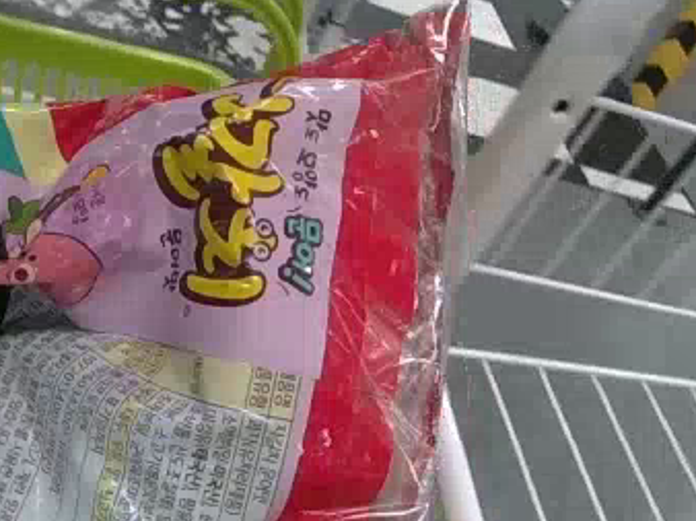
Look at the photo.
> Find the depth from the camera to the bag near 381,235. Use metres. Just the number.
0.177
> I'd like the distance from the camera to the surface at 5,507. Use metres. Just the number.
0.159
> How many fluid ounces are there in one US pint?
16 fluid ounces
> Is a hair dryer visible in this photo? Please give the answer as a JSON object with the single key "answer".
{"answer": "no"}
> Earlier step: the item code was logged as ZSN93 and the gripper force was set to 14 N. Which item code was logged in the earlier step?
ZSN93
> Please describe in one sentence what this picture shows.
A glossy snack package with Korean lettering is seen close up, with a bright green plastic object behind it and a white wire structure to the right.
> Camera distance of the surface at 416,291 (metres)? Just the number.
0.175
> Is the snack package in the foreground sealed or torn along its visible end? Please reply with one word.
Sealed
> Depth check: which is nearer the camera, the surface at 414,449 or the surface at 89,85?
surface at 414,449
